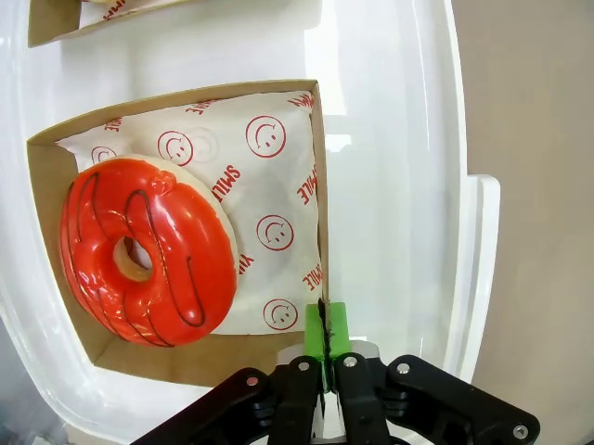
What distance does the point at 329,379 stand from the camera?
11.0cm

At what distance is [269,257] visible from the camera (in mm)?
160

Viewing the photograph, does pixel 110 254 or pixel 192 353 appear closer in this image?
pixel 110 254

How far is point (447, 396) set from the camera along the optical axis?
82 millimetres

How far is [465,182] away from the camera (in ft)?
0.405

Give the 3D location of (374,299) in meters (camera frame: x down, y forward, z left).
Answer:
(0.037, 0.164, -0.039)

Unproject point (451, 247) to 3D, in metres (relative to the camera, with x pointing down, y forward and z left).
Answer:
(0.009, 0.137, -0.068)

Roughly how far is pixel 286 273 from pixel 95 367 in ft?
0.533

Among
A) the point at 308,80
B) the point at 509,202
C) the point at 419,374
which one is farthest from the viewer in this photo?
the point at 509,202

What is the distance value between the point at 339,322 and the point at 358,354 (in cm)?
2.2

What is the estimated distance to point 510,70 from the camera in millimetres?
130

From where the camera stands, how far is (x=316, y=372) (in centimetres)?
10.1

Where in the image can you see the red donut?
(186, 251)

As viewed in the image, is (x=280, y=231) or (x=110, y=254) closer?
(x=110, y=254)

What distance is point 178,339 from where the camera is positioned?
0.138m

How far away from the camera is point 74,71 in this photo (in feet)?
0.447

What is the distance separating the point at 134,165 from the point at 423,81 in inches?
4.96

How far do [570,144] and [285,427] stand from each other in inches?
7.59
